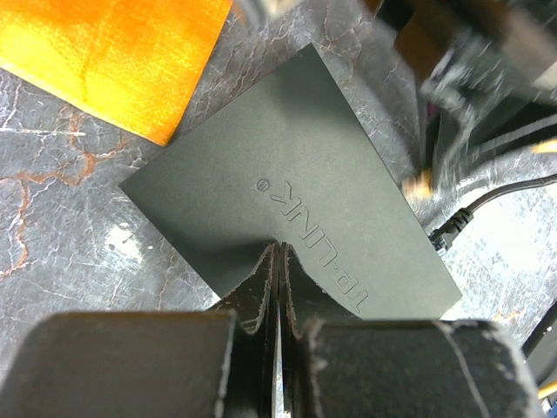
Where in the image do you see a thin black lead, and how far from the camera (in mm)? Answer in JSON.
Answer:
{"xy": [452, 228], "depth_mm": 195}

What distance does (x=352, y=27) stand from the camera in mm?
175

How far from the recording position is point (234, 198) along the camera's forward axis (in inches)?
5.69

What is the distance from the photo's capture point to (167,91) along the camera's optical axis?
0.15 metres

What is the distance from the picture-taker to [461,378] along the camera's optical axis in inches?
1.18

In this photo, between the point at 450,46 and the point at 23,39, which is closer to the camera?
the point at 450,46

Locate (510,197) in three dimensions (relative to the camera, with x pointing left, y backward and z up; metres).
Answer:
(-0.153, -0.227, 0.009)

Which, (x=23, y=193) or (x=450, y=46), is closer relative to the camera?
(x=450, y=46)

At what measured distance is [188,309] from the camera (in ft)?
0.56

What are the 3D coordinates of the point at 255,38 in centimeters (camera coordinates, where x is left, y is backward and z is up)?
(1.3, -16.1, 8.2)

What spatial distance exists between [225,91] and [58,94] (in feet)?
0.22

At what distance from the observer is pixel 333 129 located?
15.3cm

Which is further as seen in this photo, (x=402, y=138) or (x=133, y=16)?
(x=402, y=138)

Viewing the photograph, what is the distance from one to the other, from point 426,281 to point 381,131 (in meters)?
0.09

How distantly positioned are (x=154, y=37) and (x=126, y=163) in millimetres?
55

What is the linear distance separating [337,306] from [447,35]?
72 mm

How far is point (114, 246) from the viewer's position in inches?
6.13

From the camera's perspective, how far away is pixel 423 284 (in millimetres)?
182
